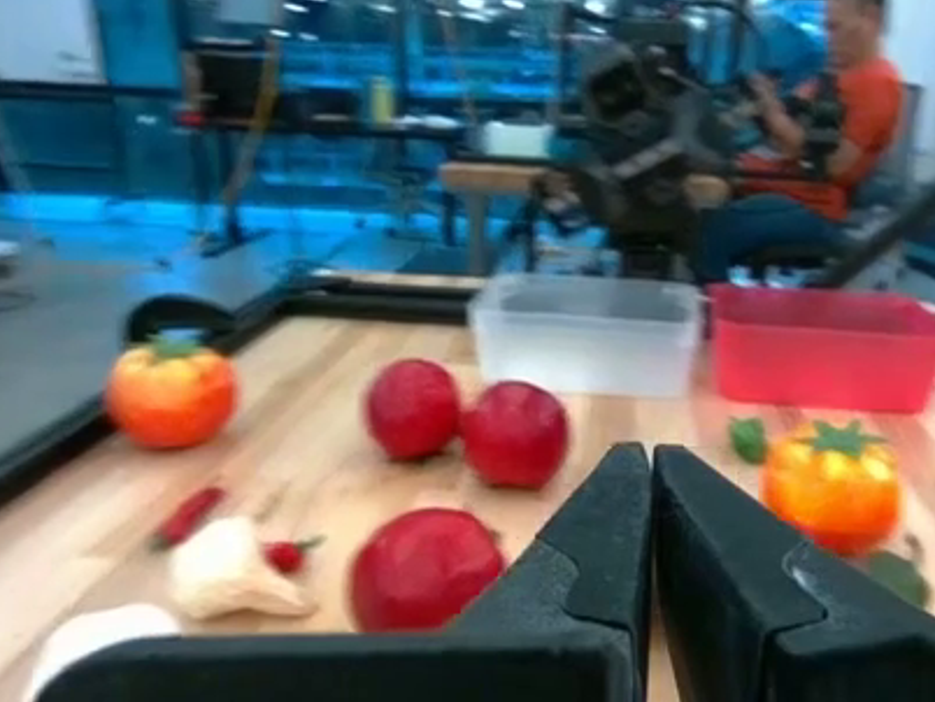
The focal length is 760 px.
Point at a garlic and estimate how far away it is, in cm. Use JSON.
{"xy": [224, 577], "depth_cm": 33.7}
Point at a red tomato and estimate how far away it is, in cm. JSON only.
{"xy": [517, 435], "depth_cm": 44.9}
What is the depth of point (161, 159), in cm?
405.6
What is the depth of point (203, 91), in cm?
352.4
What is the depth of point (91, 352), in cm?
293.1
